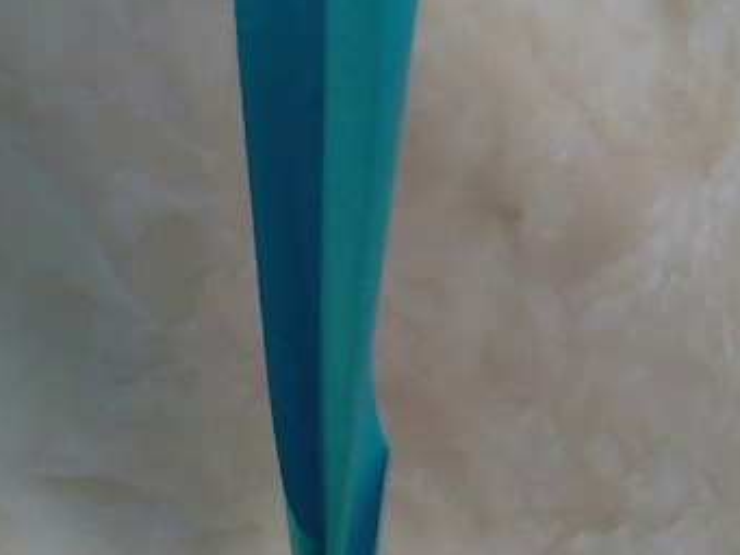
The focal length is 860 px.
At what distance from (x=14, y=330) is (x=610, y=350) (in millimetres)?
208

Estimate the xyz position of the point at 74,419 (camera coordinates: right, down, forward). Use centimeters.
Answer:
(-6.2, 3.0, 17.2)

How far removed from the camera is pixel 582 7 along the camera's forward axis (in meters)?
0.294

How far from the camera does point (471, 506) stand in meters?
0.254

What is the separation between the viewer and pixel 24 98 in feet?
0.552

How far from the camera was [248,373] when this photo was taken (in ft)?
0.661

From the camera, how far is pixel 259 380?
0.204 metres

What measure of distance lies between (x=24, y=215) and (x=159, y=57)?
48mm

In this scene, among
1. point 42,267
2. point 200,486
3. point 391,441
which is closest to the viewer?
point 42,267

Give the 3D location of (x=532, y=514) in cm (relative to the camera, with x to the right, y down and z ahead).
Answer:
(5.2, 7.6, 27.3)

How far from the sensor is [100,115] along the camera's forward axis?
7.04 inches

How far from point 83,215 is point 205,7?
5.7 centimetres

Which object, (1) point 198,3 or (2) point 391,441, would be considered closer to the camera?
(1) point 198,3

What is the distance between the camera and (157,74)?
0.188 meters

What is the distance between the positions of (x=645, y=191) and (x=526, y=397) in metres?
0.097

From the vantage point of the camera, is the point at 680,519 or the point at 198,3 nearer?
the point at 198,3

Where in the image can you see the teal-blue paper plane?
[324,224]

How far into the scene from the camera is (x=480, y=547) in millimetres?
256
